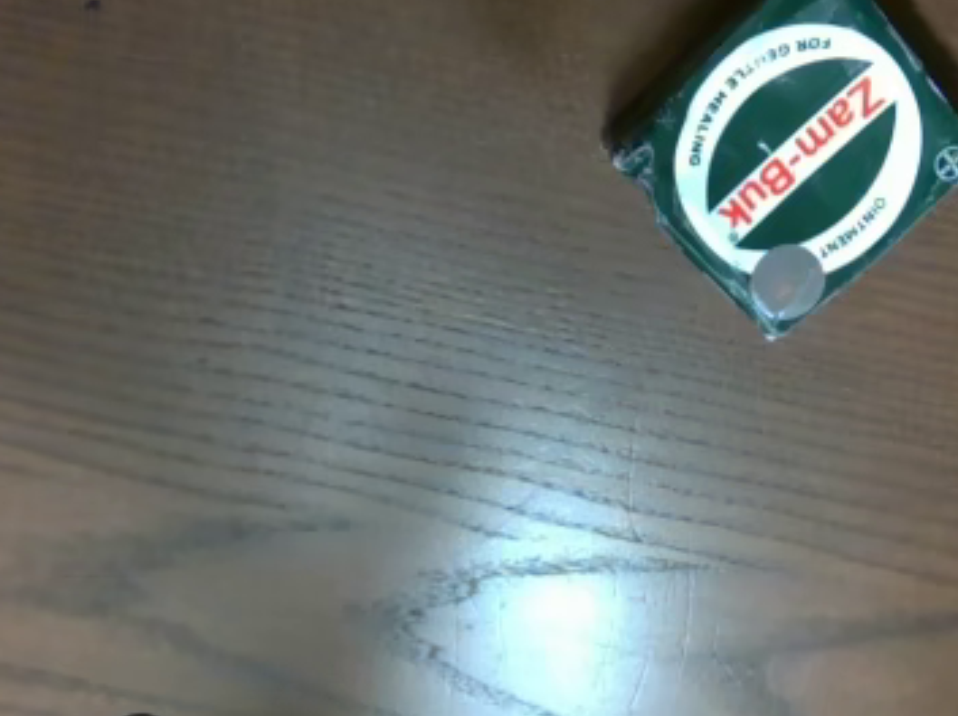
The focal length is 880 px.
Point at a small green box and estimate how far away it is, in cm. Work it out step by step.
Location: (796, 155)
Edge pixels: (681, 248), (908, 50)
Size in pixels = √((908 − 681)² + (248 − 50)²) = 301 px
Actual size ≈ 6.4 cm
Distance = focal length × actual size ÷ size in pixels = 880 × 6.4 ÷ 301 = 18.7 cm
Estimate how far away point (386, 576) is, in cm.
27.0
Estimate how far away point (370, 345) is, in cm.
23.8
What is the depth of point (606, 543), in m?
0.267
